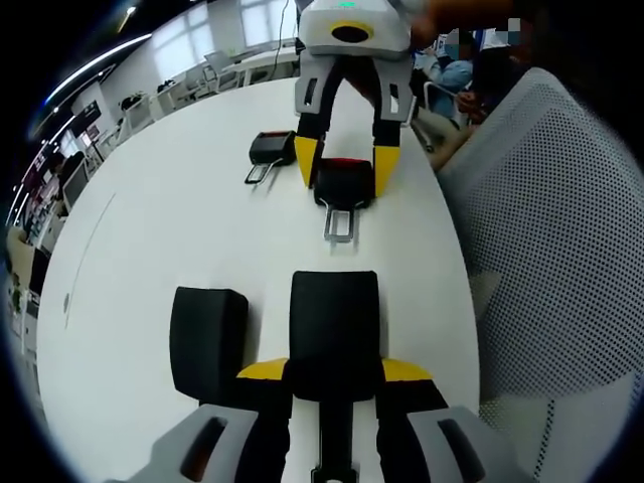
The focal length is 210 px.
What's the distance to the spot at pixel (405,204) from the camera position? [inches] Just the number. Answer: 7.3
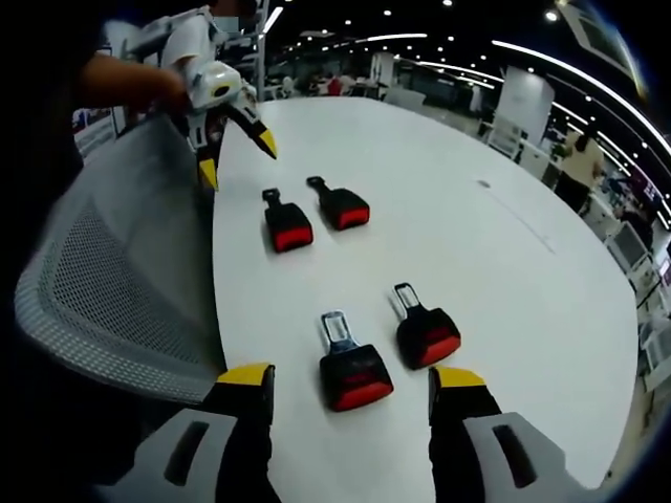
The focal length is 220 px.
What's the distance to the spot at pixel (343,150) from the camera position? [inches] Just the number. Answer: 20.5
